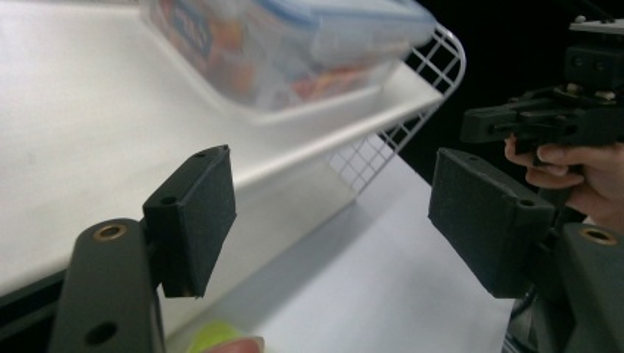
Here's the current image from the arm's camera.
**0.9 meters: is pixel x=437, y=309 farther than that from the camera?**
no

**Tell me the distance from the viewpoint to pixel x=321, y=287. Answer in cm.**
roughly 36.7 centimeters

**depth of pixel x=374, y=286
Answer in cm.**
roughly 40.3 centimeters

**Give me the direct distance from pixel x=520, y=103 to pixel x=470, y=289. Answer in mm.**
roughly 315 millimeters

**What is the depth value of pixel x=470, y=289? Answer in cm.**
roughly 47.9 centimeters

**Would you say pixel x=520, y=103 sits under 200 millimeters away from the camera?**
no

